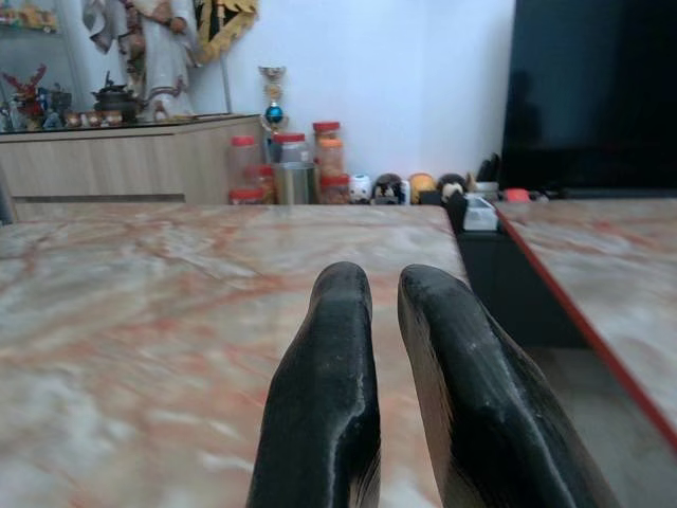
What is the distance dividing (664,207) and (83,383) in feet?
3.225

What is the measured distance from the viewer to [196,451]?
0.875 feet

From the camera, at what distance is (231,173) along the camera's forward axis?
1.256 m

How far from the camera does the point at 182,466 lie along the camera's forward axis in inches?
10.09

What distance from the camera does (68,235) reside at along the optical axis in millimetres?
753

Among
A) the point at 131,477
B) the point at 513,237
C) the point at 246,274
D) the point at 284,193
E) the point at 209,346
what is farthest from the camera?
the point at 284,193

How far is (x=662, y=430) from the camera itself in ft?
0.914

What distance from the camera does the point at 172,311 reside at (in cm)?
44.5

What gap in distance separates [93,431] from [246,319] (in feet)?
0.541

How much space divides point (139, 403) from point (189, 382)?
1.48 inches

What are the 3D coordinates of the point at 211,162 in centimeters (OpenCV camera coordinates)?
(-33.8, -24.3, 115.1)

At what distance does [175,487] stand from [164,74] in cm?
127.9

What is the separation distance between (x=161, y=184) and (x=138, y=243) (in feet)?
1.367

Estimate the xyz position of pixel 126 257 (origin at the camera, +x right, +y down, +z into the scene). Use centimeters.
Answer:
(-30.0, 0.7, 61.1)

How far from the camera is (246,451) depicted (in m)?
0.265

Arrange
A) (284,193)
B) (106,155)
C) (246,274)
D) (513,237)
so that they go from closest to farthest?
1. (246,274)
2. (513,237)
3. (106,155)
4. (284,193)

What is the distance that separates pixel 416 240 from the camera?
64.6cm

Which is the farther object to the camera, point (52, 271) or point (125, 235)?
point (125, 235)

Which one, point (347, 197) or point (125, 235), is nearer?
point (125, 235)

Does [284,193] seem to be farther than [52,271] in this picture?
Yes

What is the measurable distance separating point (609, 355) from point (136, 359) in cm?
39.6

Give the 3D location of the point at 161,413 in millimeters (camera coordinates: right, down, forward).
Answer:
(-123, 112, 300)

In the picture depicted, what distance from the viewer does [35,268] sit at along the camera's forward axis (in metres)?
0.584
